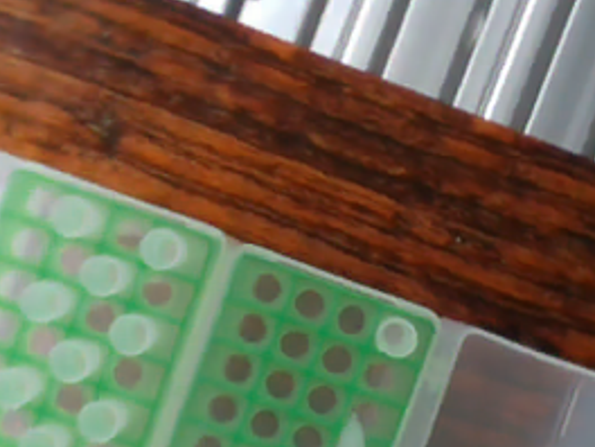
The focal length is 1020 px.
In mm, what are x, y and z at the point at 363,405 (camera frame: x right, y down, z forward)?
(26, 70, 387)

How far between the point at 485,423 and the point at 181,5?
263 millimetres

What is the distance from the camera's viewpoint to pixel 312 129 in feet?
1.725

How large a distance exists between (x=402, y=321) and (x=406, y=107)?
171mm

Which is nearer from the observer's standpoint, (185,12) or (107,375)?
(107,375)

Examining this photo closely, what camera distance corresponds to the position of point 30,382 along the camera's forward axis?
386 millimetres

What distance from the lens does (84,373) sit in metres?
0.380

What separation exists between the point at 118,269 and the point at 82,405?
5.3 centimetres

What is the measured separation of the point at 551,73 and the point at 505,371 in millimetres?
156

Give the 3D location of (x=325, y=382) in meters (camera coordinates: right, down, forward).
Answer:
(0.011, 0.061, 0.389)

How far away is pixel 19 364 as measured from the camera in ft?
1.283

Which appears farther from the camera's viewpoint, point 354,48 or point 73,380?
point 354,48

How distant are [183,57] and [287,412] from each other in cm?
21.7

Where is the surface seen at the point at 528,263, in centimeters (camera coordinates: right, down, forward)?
(11.9, 2.0, 51.9)

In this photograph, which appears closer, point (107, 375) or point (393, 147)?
point (107, 375)

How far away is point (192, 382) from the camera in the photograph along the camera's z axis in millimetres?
388

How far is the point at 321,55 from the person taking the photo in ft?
1.729

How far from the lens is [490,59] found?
0.526 metres

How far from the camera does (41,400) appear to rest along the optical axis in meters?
0.388

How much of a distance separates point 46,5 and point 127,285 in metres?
0.208

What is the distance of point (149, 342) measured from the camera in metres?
0.381
